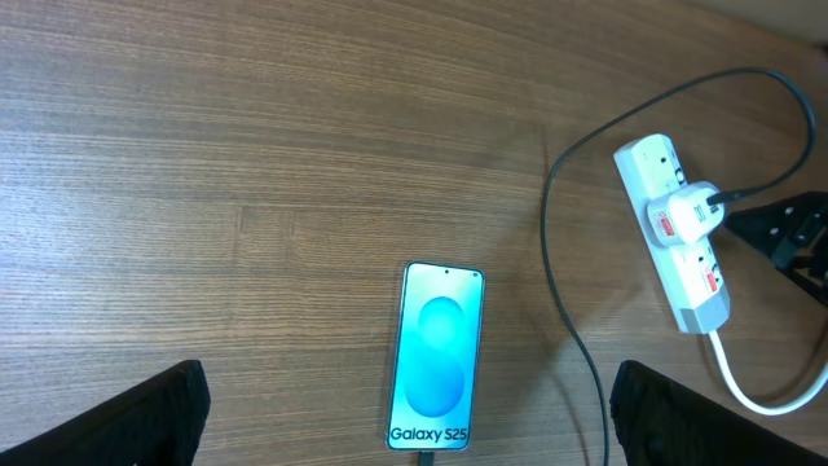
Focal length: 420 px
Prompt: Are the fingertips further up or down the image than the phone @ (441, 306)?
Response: Down

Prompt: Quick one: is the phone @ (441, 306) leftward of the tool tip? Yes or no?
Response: No

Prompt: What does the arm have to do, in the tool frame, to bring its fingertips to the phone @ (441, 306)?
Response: 2.2 cm to the right / 13.0 cm down / 21.0 cm forward

